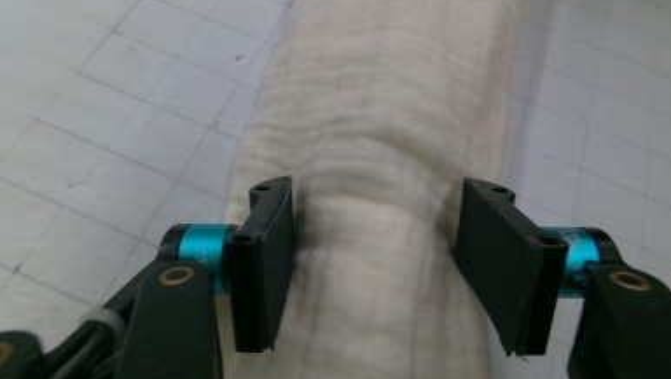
Question: Is distance camera to the surface at (x=649, y=226) smaller than 8.6 cm?
Answer: No

Question: distance camera the surface at (x=242, y=42)
Answer: Roughly 13.5 cm

Question: please estimate depth for the surface at (x=247, y=179)
Answer: Roughly 10.6 cm

